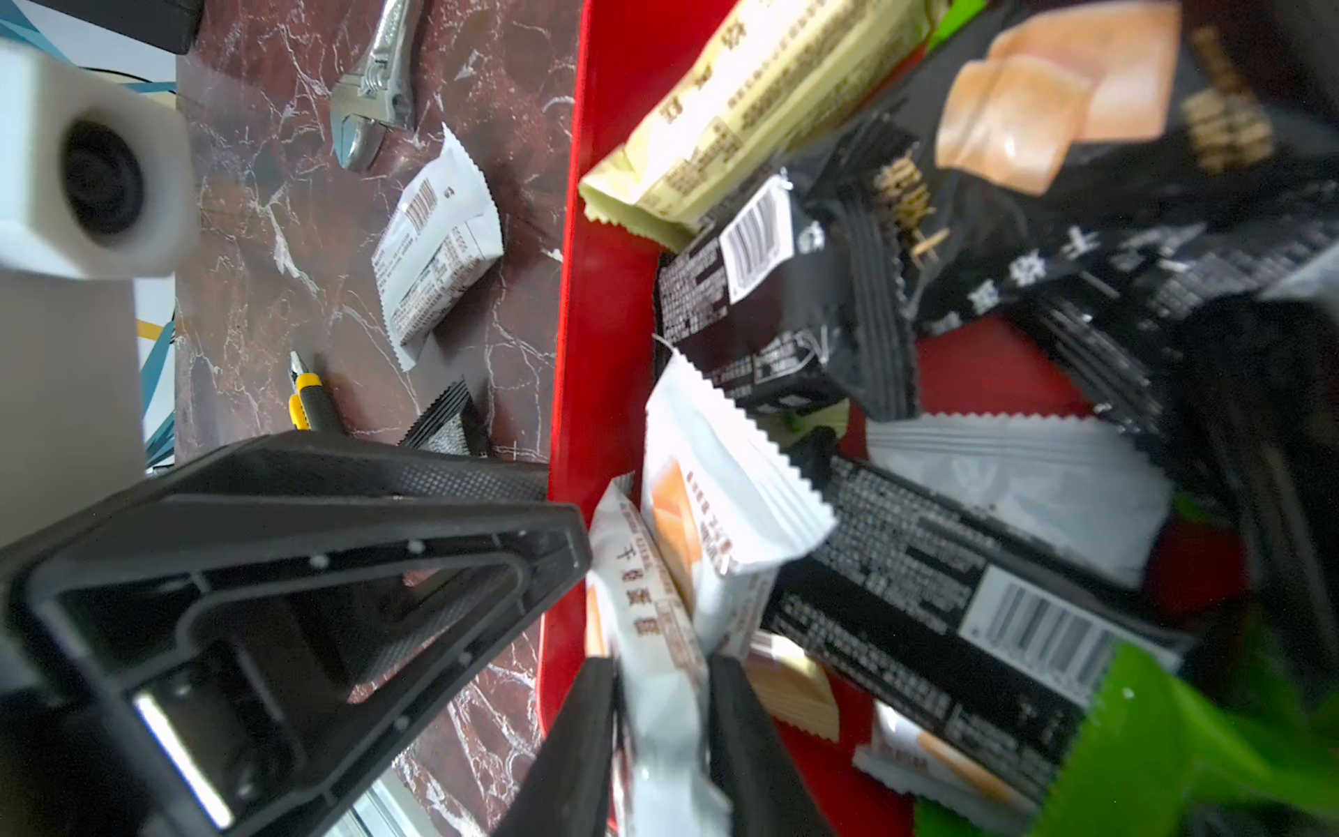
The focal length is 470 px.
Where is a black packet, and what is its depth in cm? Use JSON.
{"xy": [932, 602], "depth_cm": 9.5}
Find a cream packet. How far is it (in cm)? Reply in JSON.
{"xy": [792, 59], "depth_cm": 8.5}
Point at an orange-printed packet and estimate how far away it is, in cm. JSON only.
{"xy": [736, 515], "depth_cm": 8.8}
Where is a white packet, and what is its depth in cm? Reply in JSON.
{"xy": [439, 248], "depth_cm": 19.6}
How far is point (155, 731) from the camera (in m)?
0.075
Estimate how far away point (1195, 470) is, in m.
0.080
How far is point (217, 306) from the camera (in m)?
0.385
